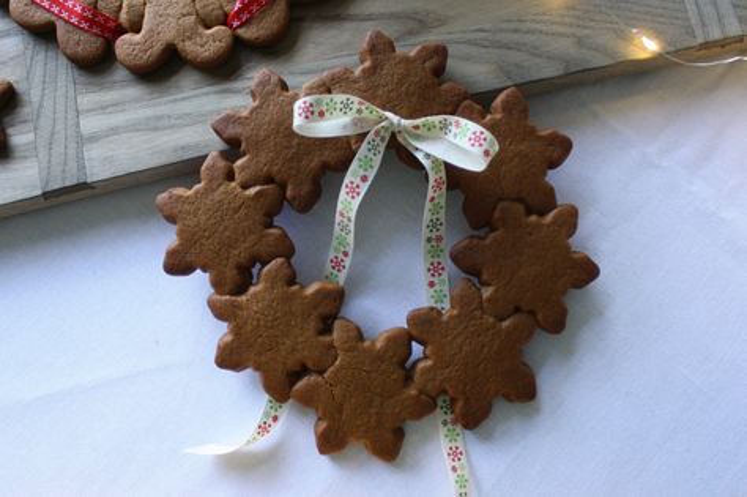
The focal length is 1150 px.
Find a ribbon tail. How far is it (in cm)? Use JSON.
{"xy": [353, 201], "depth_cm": 59.4}
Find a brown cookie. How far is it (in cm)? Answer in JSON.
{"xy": [396, 82], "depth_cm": 59.3}
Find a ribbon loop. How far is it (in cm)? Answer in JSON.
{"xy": [407, 131], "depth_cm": 58.3}
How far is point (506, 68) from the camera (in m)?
0.611
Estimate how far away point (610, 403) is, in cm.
59.4
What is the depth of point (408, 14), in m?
0.619
